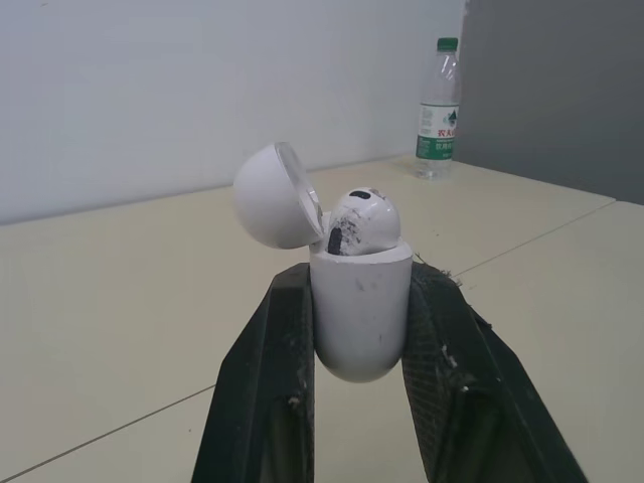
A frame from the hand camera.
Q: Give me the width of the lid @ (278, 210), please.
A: I'd estimate 1.5 centimeters.
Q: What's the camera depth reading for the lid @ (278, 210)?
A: I'd say 7.3 centimeters.
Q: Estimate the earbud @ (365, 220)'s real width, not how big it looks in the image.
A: Looks like 1.4 centimeters.
